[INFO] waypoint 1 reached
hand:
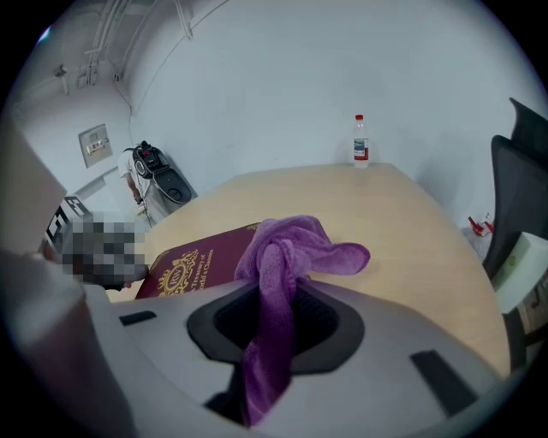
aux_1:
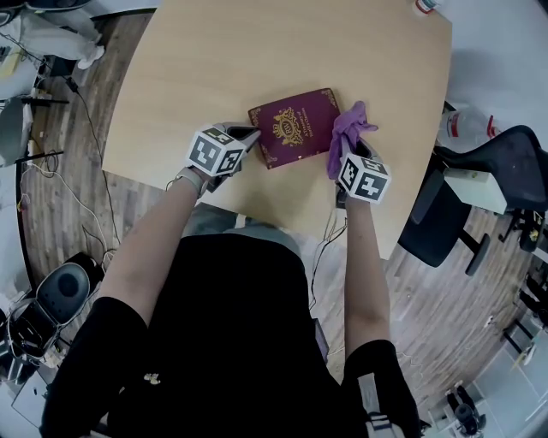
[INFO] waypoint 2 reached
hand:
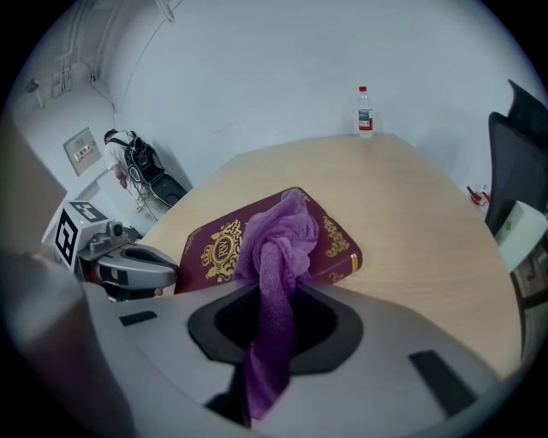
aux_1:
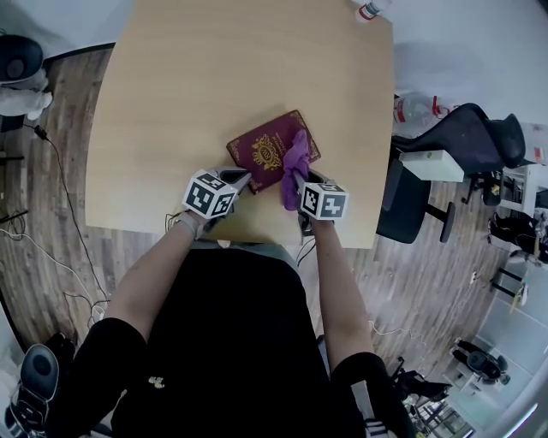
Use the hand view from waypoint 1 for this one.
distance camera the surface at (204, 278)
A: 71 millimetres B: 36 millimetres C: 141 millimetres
C
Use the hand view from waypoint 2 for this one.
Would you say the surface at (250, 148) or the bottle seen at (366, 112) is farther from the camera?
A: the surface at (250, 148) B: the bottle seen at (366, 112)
A
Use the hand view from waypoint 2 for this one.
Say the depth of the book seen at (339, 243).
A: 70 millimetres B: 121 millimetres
B
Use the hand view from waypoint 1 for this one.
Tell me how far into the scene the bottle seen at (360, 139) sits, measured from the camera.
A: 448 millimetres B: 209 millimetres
A
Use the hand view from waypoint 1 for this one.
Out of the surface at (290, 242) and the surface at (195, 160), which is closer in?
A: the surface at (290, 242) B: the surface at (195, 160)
A
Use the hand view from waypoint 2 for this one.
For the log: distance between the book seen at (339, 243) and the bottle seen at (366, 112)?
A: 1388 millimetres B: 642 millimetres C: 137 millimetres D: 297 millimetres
B
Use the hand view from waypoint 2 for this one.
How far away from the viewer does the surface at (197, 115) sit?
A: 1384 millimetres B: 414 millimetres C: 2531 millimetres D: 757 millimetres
D
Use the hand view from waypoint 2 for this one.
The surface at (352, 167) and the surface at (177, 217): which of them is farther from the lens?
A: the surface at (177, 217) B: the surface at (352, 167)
A
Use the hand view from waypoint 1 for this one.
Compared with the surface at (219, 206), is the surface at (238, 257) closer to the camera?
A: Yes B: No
A
